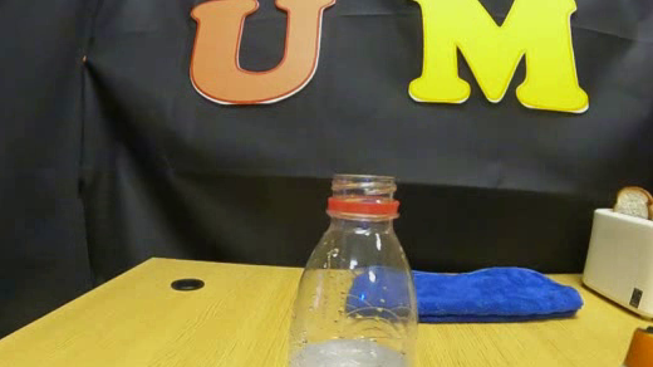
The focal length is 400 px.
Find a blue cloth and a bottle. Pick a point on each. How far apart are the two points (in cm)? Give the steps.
Blue cloth: pixel (502, 293), depth ≈ 49.0 cm
Bottle: pixel (352, 327), depth ≈ 14.8 cm
Difference in the image plane ≈ 24.4 cm
Depth difference = 49.0 − 14.8 = 34.2 cm
Total distance = √(difference in the image plane² + depth difference²) = √(24.4² + 34.2²) = 42.0 cm
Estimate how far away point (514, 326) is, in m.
0.449
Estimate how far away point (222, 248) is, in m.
0.753
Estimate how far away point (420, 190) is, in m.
0.645
